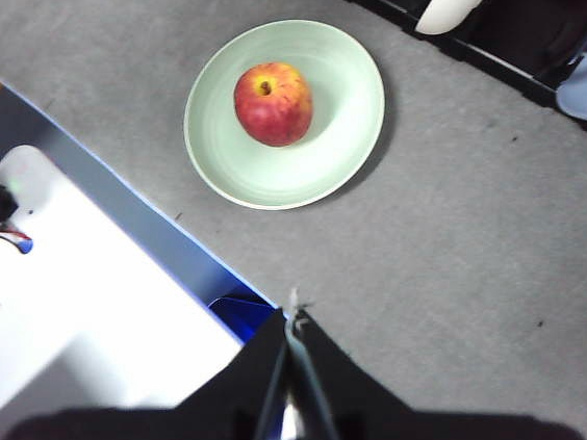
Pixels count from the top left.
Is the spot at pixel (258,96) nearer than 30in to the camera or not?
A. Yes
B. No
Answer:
A
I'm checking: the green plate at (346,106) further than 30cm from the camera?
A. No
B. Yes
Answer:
B
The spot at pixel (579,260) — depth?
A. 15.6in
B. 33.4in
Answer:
A
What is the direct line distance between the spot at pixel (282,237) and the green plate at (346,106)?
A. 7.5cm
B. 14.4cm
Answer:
B
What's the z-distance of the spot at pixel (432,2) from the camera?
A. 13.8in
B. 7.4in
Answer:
A
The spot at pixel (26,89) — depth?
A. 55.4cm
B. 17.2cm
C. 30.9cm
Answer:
A
